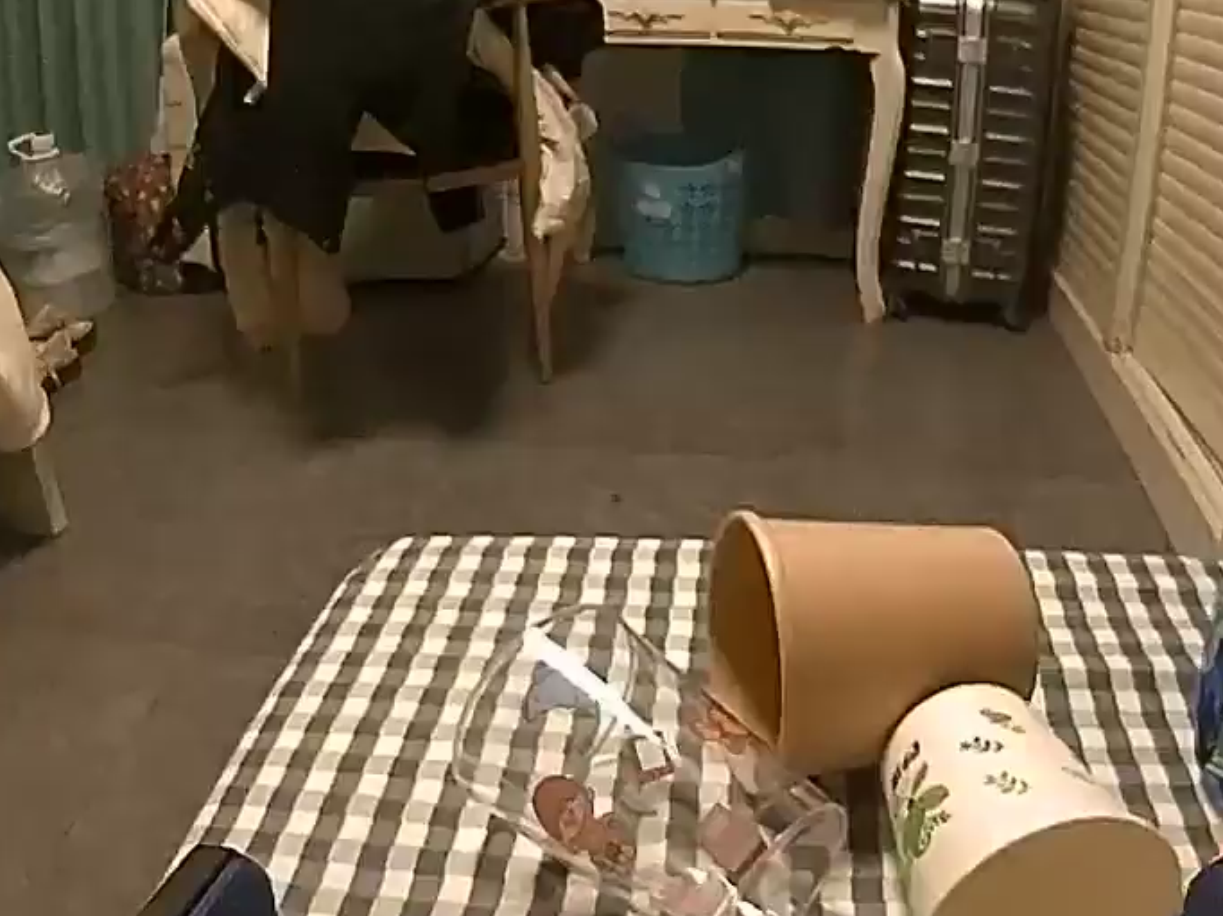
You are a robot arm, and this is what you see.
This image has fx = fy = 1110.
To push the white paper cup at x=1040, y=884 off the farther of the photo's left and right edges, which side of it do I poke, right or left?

right

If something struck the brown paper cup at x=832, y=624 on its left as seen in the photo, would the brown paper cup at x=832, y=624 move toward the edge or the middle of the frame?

the edge

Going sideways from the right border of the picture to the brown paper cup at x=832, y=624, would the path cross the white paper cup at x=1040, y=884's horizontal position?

yes

